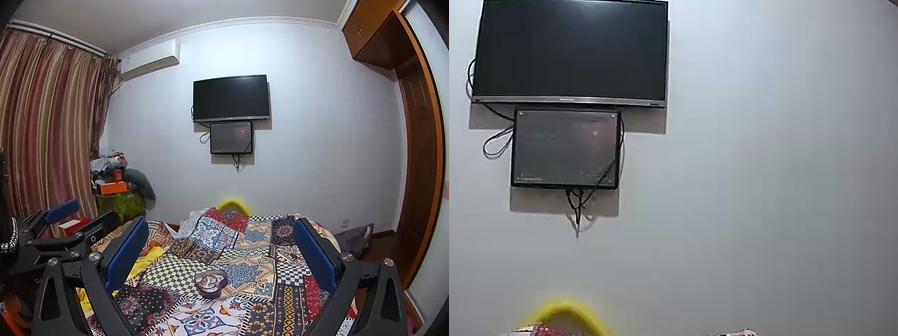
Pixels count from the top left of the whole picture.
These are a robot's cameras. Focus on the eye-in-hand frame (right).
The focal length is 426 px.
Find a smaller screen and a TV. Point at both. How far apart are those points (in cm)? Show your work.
Smaller screen: at (566, 148), depth ≈ 150.9 cm
TV: at (571, 51), depth ≈ 147.4 cm
Difference across the image ≈ 36.9 cm
Depth difference = 150.9 - 147.4 = 3.5 cm
Total distance = sqrt(difference across the image^2 + depth difference^2) = sqrt(36.9^2 + 3.5^2) = 37.1 cm
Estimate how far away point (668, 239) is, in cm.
166.4
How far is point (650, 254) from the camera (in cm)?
166.1
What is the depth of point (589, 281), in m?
1.64
